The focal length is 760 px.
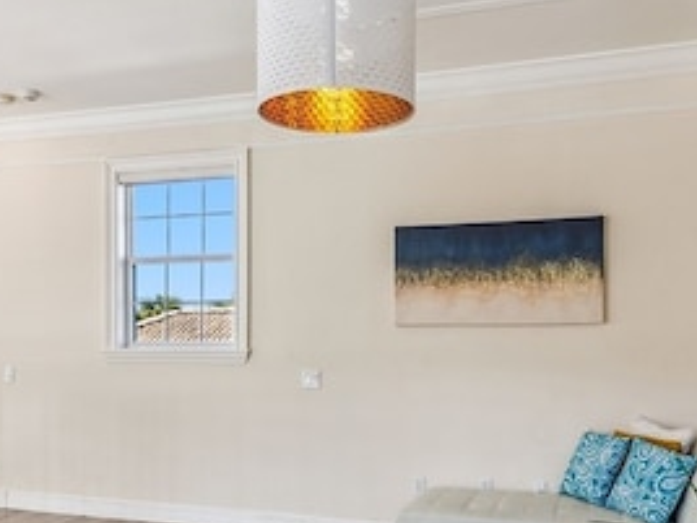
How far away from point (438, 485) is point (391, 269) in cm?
135

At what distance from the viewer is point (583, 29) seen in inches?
163

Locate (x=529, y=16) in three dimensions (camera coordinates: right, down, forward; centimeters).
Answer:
(88, -117, 396)

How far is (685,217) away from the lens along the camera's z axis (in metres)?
4.31

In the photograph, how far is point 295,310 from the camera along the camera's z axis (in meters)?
4.93

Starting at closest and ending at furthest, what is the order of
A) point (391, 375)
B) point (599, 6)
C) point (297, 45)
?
1. point (297, 45)
2. point (599, 6)
3. point (391, 375)

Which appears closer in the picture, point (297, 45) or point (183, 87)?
point (297, 45)

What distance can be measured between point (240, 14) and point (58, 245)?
8.10ft

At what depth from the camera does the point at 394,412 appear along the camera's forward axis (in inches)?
183

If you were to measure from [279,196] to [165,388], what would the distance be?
1.53 metres

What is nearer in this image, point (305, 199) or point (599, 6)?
point (599, 6)

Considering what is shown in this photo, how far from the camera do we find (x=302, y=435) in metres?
4.81

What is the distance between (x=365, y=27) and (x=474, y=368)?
8.92 ft

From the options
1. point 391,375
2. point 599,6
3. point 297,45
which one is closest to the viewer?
point 297,45

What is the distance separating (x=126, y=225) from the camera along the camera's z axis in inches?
215

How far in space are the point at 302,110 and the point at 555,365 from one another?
8.14 ft

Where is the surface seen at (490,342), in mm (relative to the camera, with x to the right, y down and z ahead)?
(841, 496, 4521)

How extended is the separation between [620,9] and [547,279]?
1418 millimetres

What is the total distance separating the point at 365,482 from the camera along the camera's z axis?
4.65m

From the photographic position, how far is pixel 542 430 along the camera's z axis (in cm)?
437

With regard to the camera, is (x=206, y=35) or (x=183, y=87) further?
(x=183, y=87)

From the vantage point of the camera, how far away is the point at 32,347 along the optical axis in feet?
18.2

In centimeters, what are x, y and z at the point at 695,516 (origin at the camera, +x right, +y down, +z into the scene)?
(146, 107, 311)
